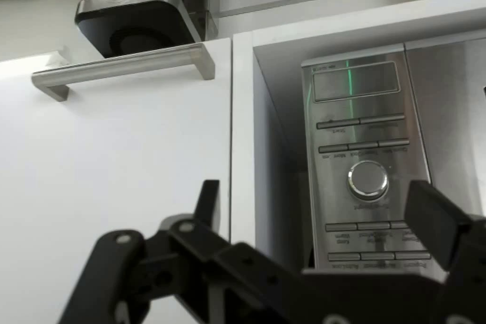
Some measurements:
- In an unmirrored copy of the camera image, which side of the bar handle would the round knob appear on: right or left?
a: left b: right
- b
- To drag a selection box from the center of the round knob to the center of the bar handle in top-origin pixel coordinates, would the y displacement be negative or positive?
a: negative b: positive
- a
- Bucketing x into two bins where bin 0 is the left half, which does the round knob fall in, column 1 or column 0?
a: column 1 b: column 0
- a
